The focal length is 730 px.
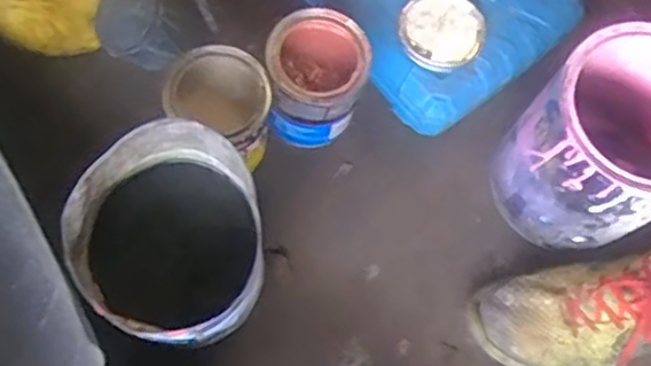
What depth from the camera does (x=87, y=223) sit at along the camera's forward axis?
23.27 inches

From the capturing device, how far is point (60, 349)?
66.0 cm

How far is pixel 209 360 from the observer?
2.356ft

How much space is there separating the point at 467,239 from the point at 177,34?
37.0 cm

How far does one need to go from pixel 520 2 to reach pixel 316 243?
1.118 ft

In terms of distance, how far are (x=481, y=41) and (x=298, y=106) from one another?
0.673ft

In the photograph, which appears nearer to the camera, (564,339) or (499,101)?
(564,339)

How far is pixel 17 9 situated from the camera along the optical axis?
69.8 centimetres

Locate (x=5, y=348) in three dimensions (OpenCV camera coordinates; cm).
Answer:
(-30.9, 15.9, 68.9)

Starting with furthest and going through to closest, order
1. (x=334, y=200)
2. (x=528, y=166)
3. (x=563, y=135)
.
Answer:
(x=334, y=200) > (x=528, y=166) > (x=563, y=135)

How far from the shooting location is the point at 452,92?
75.3 centimetres

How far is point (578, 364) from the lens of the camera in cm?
72.3

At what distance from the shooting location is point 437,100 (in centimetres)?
75.0

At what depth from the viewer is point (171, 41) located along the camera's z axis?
70.8 cm

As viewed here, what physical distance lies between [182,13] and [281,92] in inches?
4.92

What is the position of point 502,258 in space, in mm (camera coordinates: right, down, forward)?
(188, 80, 789)

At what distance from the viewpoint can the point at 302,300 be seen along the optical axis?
74.3cm

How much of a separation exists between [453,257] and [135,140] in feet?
1.209

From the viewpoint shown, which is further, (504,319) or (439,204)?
(439,204)

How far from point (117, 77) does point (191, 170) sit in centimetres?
18.9

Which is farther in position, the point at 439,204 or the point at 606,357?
the point at 439,204

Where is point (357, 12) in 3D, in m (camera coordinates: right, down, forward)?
(0.032, -0.178, 0.760)

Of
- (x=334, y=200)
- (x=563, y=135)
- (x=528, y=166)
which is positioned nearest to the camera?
(x=563, y=135)
